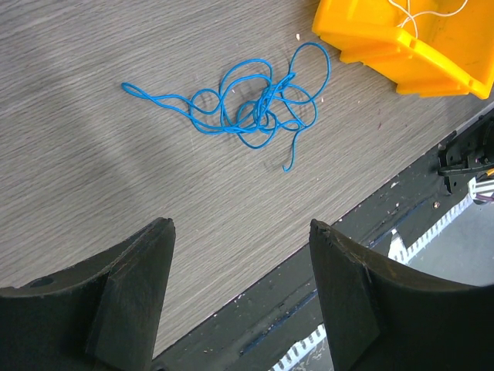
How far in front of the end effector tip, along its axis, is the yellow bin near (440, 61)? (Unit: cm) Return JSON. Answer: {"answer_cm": 15.1}
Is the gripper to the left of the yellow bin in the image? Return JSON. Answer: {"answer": true}
